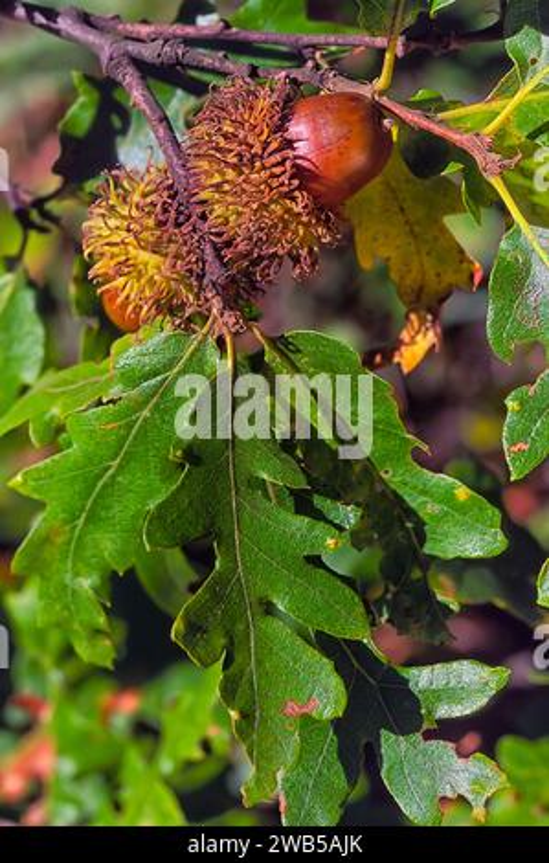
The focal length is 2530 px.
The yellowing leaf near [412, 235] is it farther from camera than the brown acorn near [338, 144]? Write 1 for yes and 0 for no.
1
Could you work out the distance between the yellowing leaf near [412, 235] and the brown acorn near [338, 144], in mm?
74 mm
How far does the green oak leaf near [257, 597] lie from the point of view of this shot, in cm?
46.3 cm
